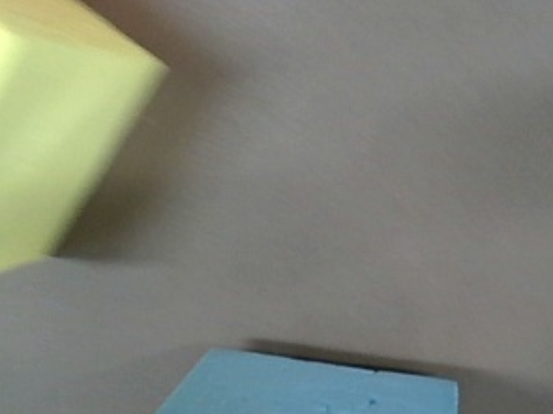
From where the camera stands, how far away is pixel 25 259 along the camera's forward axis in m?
0.192

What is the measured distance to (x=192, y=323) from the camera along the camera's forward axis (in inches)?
7.63

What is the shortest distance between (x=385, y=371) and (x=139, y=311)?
0.222ft

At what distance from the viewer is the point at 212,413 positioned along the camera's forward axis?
0.147 meters

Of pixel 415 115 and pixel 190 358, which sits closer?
pixel 415 115

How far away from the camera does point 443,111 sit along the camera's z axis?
0.561 ft

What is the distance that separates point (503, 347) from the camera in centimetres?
17.4

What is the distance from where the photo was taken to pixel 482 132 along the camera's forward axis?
16.9cm

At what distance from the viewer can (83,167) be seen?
0.186m

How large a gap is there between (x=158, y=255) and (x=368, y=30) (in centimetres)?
7.7

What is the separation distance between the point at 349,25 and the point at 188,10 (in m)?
0.039

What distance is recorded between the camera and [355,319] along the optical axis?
0.599 ft

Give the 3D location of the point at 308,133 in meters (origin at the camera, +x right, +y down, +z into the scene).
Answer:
(0.008, -0.017, 0.180)

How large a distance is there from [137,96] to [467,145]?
3.21 inches

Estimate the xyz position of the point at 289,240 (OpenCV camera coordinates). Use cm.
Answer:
(0.4, 0.9, 18.4)

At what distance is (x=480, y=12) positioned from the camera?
6.56 inches

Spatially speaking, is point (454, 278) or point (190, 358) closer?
point (454, 278)

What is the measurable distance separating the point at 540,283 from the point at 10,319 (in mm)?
144

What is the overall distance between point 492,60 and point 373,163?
3.6cm

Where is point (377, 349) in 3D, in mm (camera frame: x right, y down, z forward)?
(26, 36, 182)
